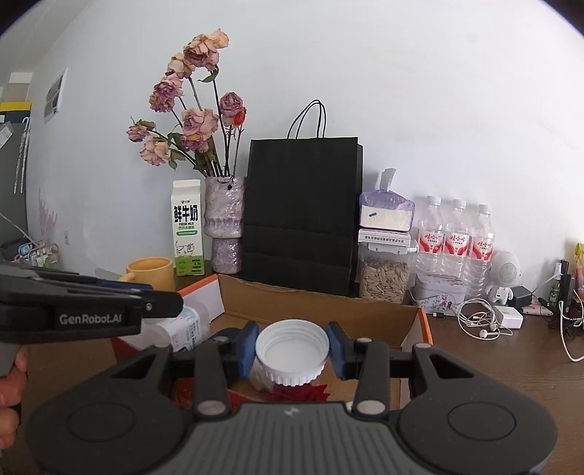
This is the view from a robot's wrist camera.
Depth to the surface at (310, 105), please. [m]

0.588

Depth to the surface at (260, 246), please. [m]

0.616

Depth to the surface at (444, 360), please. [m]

0.075

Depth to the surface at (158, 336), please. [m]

0.275

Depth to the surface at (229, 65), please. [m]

0.637

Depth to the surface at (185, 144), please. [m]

0.519

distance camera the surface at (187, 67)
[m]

0.469

